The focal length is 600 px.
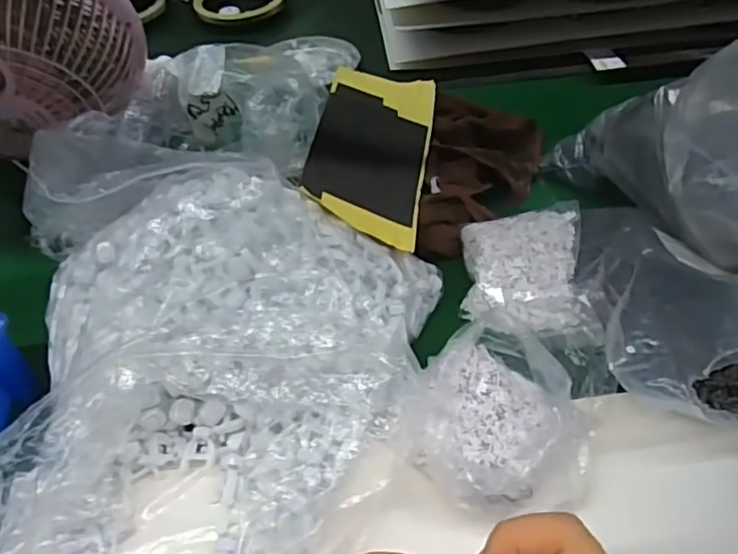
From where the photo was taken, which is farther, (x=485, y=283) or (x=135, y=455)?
(x=485, y=283)

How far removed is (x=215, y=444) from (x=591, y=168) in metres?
0.380

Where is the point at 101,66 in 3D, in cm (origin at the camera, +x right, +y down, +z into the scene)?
(-23.9, -18.8, 53.5)

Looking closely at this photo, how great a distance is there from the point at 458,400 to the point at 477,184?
0.214 metres

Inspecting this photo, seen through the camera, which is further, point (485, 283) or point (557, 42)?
point (557, 42)

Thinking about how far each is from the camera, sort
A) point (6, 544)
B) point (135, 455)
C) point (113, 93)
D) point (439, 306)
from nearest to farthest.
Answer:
point (6, 544) → point (135, 455) → point (439, 306) → point (113, 93)

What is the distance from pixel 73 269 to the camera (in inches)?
16.41

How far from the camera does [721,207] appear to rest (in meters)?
0.366

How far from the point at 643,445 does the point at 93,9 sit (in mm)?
551

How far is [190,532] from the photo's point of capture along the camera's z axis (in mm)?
362

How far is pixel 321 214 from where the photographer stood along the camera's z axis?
42.8 cm

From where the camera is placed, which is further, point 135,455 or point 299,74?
point 299,74

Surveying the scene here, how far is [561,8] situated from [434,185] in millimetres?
353

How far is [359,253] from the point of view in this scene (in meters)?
0.423

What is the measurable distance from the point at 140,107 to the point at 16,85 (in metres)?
0.095

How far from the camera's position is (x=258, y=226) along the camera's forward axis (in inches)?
16.55

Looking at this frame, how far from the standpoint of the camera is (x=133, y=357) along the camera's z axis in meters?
0.336

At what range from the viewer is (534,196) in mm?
604

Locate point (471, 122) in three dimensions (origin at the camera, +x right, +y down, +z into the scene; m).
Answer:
(0.100, -0.150, 0.581)

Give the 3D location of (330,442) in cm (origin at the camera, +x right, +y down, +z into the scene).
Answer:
(-2.4, 10.2, 36.7)

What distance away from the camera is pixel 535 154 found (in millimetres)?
591

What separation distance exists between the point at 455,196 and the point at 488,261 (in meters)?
0.072

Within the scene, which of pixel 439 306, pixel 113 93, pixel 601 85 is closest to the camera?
pixel 439 306
